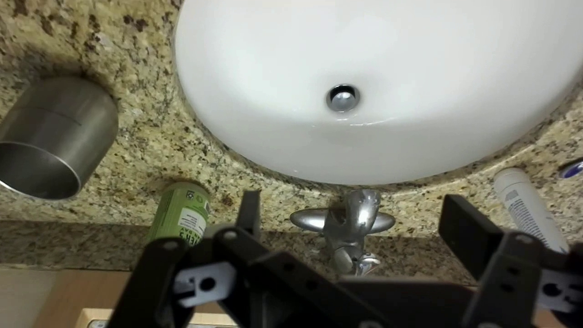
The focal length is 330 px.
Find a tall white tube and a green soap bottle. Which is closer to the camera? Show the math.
Tall white tube: pixel (529, 210), depth ≈ 39.0 cm
Green soap bottle: pixel (186, 212), depth ≈ 43.2 cm
Depths: 39.0 < 43.2
Closer: tall white tube
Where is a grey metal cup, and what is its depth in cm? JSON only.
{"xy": [59, 123], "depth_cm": 29.1}
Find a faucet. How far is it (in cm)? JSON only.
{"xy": [360, 214], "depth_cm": 38.6}
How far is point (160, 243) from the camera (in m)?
0.105
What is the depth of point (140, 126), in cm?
39.8
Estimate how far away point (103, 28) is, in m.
0.310
